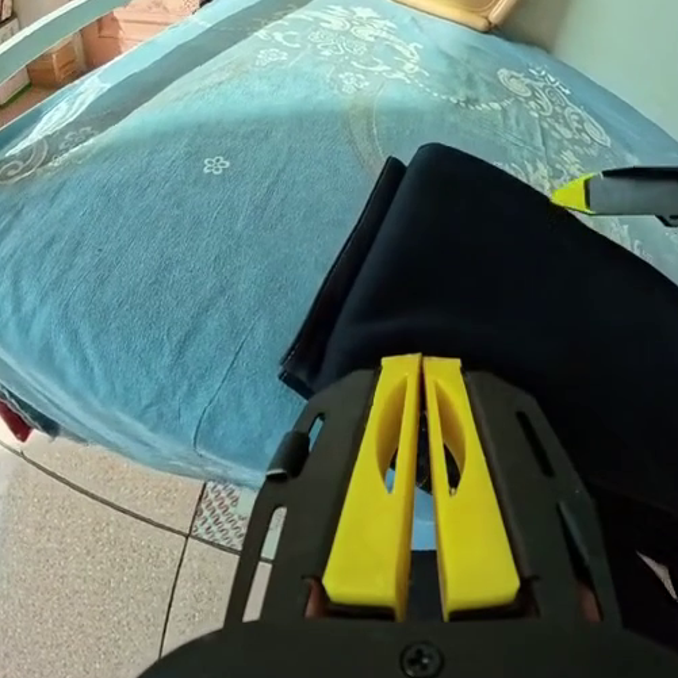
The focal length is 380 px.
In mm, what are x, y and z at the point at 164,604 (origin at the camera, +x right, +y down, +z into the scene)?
(-481, 640, 779)

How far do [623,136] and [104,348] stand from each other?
119.1cm

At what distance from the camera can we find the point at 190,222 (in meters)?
0.364

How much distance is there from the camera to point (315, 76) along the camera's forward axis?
21.08 inches

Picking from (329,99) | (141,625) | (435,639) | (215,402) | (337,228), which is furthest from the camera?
(141,625)

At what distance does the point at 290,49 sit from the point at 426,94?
0.832 ft

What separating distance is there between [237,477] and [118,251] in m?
0.249

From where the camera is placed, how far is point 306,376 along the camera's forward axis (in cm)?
27.6

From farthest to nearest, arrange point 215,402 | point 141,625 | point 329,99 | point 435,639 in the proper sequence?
point 141,625 > point 329,99 > point 215,402 > point 435,639

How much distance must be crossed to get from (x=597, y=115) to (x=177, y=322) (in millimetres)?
1096

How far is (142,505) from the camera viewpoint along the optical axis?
0.884 meters

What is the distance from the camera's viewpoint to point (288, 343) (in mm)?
326

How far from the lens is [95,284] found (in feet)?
1.046

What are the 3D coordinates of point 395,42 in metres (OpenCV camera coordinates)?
(0.083, -0.627, 0.664)

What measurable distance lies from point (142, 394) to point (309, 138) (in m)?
0.355

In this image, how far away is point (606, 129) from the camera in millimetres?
739

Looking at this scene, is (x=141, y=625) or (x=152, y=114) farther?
(x=141, y=625)

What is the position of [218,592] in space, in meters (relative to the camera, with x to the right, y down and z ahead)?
(-0.333, 0.611, 0.809)

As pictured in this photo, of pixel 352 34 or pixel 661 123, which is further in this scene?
pixel 661 123

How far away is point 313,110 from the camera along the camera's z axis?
48.9cm

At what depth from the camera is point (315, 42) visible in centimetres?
59.6

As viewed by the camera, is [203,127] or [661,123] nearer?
[203,127]

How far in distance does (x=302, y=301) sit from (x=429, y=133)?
1.214 ft
